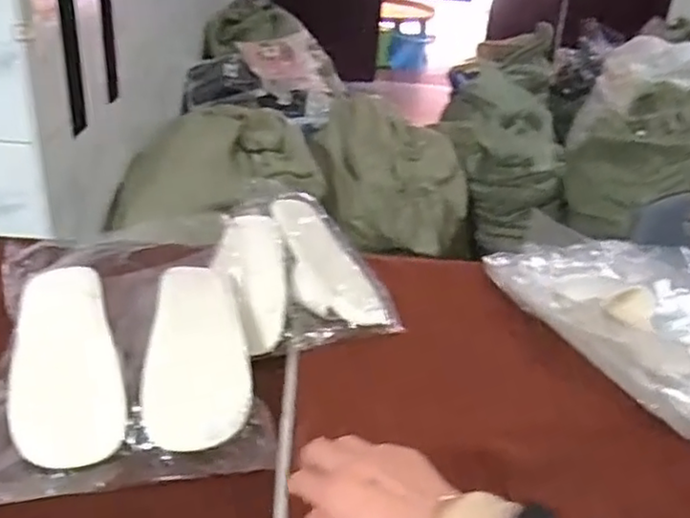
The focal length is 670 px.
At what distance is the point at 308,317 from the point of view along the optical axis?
831mm

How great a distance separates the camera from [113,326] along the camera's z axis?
0.74 m

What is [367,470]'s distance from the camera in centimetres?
43.6

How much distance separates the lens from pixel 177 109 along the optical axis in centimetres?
242.9

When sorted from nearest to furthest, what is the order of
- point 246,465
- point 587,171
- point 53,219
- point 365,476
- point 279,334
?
point 365,476
point 246,465
point 279,334
point 53,219
point 587,171

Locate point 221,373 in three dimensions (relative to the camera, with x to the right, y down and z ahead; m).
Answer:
(-0.128, 0.118, 0.694)

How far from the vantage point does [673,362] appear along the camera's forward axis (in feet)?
2.54

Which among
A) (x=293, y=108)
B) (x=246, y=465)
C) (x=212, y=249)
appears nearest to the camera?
(x=246, y=465)

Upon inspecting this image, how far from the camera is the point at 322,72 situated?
101.46 inches

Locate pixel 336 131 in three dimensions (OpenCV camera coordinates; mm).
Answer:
(-26, -414, 2181)

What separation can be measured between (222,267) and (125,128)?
1420 mm

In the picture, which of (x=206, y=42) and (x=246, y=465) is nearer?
(x=246, y=465)

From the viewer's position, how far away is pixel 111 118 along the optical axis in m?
1.70

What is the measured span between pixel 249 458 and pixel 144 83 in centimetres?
179.6

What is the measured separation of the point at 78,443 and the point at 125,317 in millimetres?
163

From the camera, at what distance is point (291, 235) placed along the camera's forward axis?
88.7 cm

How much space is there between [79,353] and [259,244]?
26.7cm

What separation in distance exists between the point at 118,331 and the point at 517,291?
532 mm

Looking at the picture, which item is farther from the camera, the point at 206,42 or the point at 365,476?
the point at 206,42

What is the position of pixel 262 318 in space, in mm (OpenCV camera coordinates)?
(-99, 71, 801)

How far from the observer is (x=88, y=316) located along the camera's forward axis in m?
0.72

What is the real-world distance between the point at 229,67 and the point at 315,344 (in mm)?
1906
